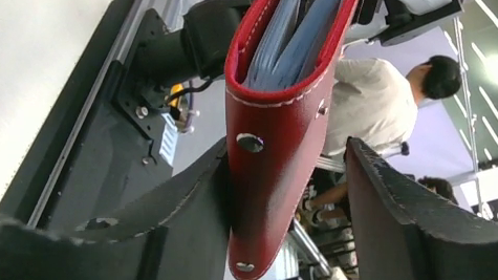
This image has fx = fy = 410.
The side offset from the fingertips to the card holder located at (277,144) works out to 2 mm left.
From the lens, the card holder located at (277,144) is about 107 mm away.
